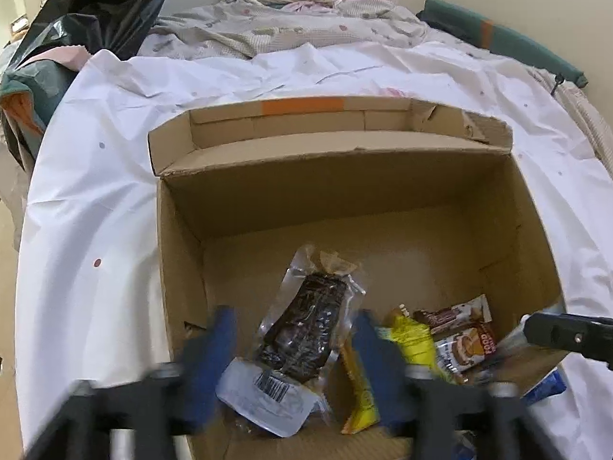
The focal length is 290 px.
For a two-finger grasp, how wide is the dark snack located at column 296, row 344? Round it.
roughly 4 cm
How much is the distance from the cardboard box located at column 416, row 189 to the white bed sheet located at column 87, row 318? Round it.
It's about 34 cm.
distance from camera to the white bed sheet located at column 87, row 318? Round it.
The camera is 24 cm from the white bed sheet located at column 87, row 318.
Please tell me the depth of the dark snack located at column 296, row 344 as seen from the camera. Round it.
Estimated at 21 cm.
